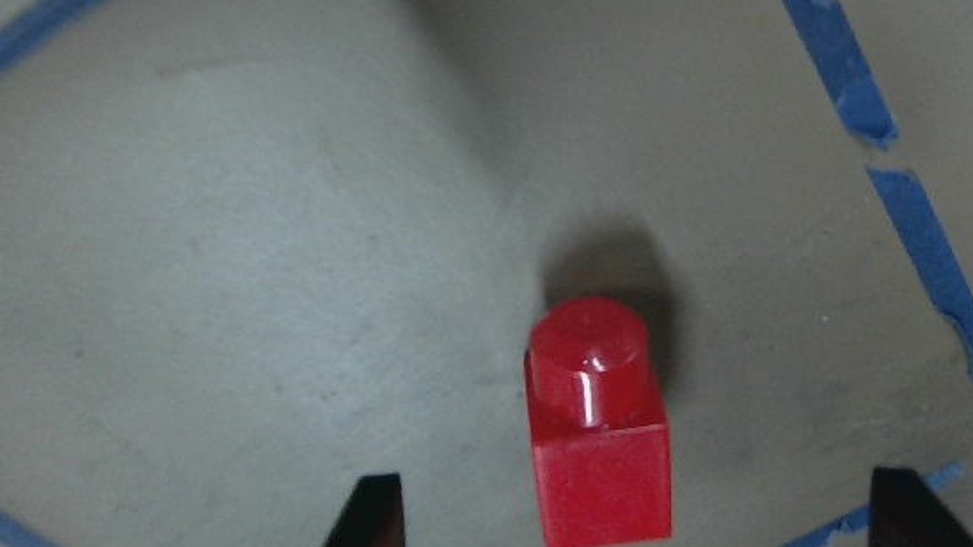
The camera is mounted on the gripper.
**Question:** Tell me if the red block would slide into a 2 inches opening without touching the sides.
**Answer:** yes

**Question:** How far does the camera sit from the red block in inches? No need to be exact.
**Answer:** 7 inches

